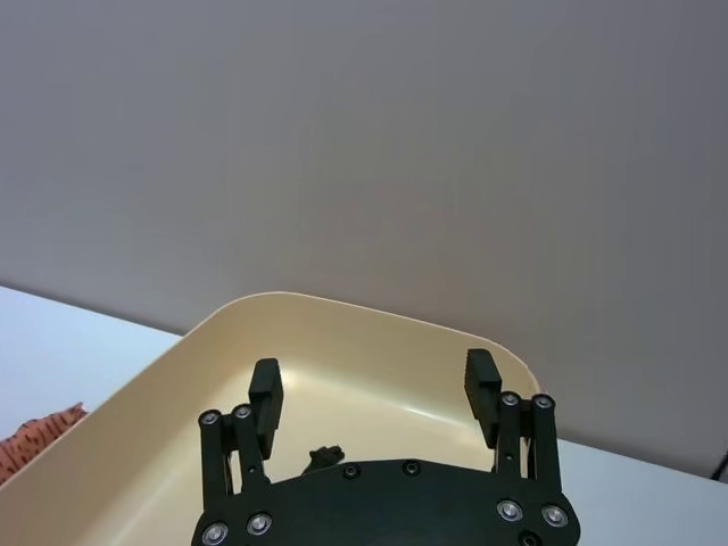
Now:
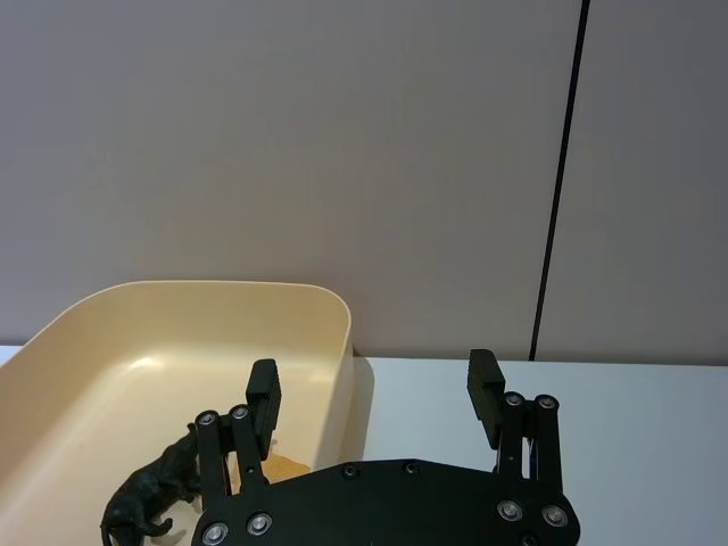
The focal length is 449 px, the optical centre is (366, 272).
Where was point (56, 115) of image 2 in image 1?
[272, 110]
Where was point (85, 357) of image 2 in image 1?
[225, 359]
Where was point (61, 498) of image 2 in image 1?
[187, 511]
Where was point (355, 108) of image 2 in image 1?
[613, 160]
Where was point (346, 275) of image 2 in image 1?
[526, 336]
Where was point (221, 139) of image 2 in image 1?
[441, 165]
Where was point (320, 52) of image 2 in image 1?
[596, 93]
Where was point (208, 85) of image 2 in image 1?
[450, 107]
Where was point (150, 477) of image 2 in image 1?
hidden
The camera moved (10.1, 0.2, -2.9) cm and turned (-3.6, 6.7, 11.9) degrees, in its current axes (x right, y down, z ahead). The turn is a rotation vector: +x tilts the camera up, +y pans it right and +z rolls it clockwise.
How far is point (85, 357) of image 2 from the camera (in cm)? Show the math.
Match in image 1: (225, 359)
Lens distortion: small
Without the rotation = (225, 359) rotated by (3.6, -6.7, -11.9) degrees = (187, 367)
Shift in x = 187 - 85 = 102 px
Pixels from centre = 187 - 366 = -179 px
Depth = (focal length * move right - pixels from centre * move ahead) / shift = (449 * 10.1 - (-179) * (-2.9)) / 102 = (4534.9 - 519.1) / 102 = 4015.8 / 102 = 39.4 cm
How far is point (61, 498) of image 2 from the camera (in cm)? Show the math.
Match in image 1: (187, 511)
Lens distortion: small
Without the rotation = (187, 511) rotated by (3.6, -6.7, -11.9) degrees = (183, 524)
Shift in x = 183 - 61 = 122 px
Pixels from centre = 183 - 366 = -183 px
Depth = (focal length * move right - pixels from centre * move ahead) / shift = (449 * 10.1 - (-183) * (-2.9)) / 122 = (4534.9 - 530.7) / 122 = 4004.2 / 122 = 32.8 cm
